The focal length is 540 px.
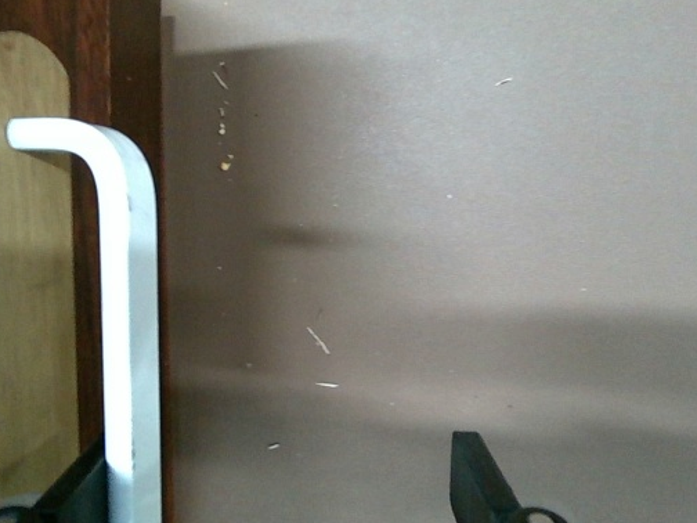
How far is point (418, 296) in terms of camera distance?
0.843ft

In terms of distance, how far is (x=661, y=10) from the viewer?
0.216 meters

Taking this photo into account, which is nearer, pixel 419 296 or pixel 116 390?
pixel 116 390

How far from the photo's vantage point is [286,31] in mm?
258

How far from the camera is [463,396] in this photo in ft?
0.844

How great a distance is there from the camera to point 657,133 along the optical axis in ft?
0.729

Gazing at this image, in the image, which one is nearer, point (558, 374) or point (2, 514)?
point (2, 514)

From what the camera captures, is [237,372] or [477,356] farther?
[237,372]

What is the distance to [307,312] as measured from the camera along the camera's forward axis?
0.273 meters

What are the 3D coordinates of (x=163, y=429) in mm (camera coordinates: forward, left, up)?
(301, 104, -94)

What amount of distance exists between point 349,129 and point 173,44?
0.351ft

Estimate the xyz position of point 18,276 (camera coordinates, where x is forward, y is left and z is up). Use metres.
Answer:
(0.137, 0.087, -0.004)

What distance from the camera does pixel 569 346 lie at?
242 mm

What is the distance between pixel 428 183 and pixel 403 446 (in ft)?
0.423

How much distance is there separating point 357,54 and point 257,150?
68 mm

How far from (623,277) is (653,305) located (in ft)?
0.054

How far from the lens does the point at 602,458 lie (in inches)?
9.59
